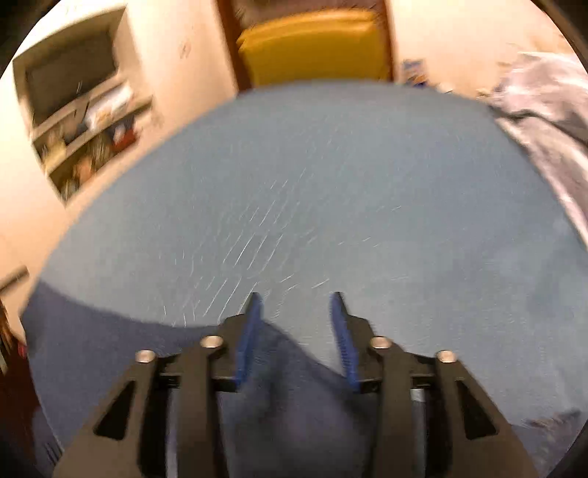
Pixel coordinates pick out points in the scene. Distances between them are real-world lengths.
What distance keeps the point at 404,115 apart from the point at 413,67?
1.363m

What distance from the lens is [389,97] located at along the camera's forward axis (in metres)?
0.764

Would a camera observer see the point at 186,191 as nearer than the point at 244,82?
Yes

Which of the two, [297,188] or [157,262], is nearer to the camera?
[157,262]

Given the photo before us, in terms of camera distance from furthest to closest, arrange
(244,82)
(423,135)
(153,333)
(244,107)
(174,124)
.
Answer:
1. (244,82)
2. (174,124)
3. (244,107)
4. (423,135)
5. (153,333)

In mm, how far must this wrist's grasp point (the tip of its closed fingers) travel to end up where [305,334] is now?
75

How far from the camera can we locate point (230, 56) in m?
1.845

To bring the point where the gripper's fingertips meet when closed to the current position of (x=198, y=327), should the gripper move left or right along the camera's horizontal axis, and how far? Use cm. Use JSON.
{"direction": "left", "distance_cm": 10.0}

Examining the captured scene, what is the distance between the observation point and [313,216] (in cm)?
29.5

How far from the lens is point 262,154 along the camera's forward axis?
45.4 cm

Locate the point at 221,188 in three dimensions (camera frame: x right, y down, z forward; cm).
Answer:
(-13.3, -9.9, 38.0)

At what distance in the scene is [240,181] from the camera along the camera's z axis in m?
0.387

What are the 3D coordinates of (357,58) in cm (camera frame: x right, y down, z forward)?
(36.6, -109.7, 95.9)

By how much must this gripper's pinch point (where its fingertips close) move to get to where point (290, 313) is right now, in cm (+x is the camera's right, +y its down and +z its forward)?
(-0.6, 2.9, 7.7)

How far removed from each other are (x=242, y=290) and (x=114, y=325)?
7.35 inches

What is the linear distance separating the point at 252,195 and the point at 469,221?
1.089ft

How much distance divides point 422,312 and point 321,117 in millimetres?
602

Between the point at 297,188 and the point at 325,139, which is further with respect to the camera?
the point at 325,139

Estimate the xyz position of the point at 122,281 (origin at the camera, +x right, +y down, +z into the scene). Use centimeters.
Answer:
(-25.7, 5.6, 26.1)

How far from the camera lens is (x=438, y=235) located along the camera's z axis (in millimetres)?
240

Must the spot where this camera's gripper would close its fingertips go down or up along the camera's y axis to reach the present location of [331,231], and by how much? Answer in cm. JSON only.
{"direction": "up", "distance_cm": 5.1}

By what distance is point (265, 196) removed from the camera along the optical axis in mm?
342

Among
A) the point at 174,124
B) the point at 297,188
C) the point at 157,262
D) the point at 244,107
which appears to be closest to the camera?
the point at 157,262

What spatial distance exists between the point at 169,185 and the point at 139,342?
1.192ft

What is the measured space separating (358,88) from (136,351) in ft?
4.225

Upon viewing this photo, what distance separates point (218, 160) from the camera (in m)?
0.476

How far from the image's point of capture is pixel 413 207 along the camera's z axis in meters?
0.280
